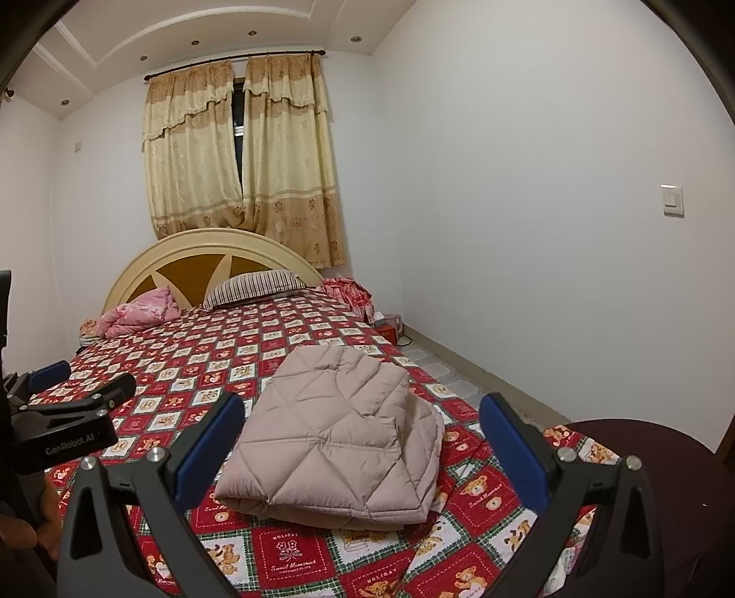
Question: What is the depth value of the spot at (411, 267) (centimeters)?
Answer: 214.3

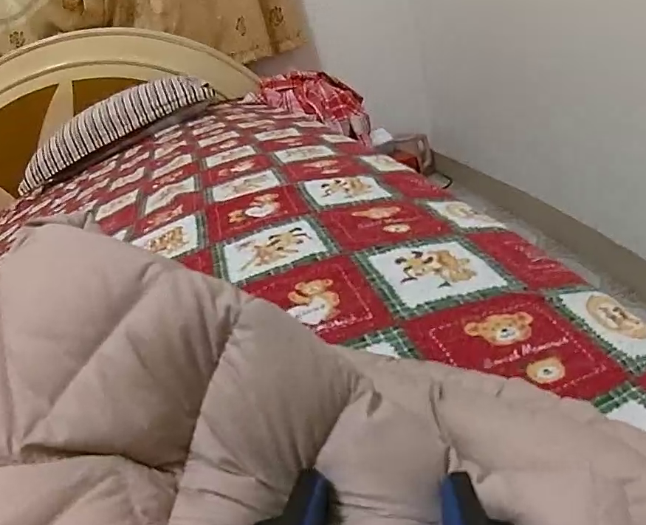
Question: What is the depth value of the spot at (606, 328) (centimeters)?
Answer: 23.6

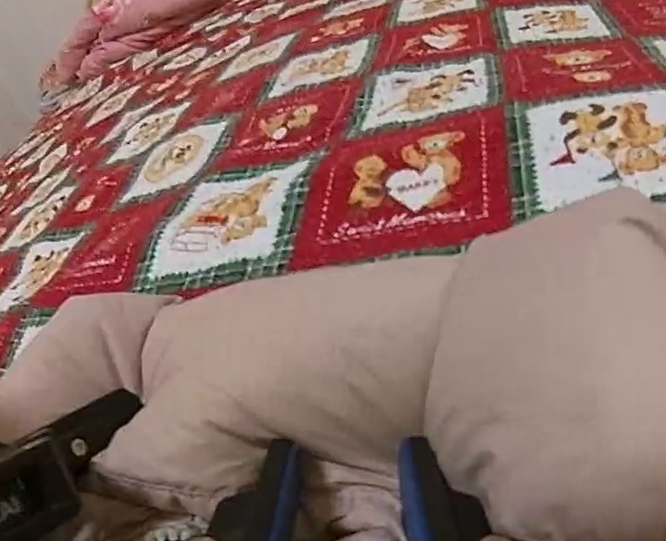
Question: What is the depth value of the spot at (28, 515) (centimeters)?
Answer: 9.5

